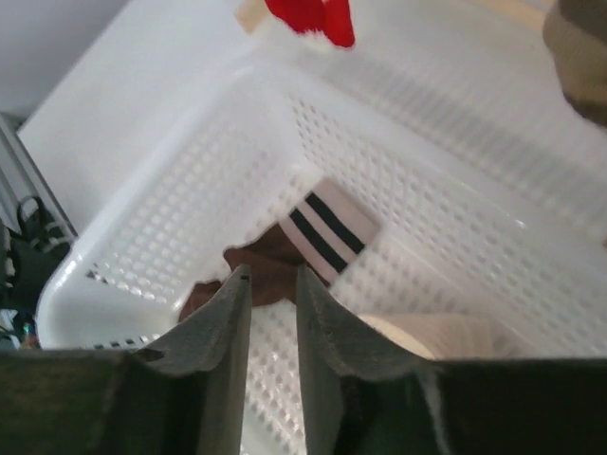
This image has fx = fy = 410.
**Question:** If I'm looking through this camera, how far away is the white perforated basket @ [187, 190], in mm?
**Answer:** The depth is 316 mm.

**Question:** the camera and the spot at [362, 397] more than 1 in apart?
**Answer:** Yes

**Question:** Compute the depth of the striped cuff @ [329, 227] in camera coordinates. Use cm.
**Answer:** Estimated at 33.2 cm.

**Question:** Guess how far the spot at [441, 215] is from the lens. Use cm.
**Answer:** 25.1 cm from the camera.

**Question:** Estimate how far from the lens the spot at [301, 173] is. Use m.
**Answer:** I'd say 0.361 m.

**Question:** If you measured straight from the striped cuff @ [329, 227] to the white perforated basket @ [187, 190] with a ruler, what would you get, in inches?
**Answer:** About 4.6 in, straight-line.

